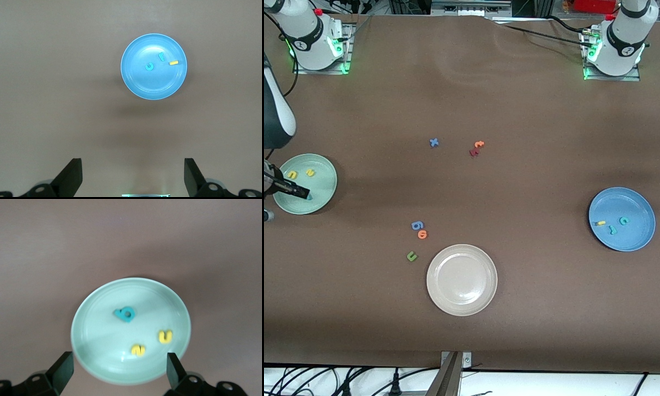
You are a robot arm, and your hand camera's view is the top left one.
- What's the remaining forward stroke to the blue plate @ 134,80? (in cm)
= 39.2
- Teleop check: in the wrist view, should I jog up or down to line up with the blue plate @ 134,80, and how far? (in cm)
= 7.7 up
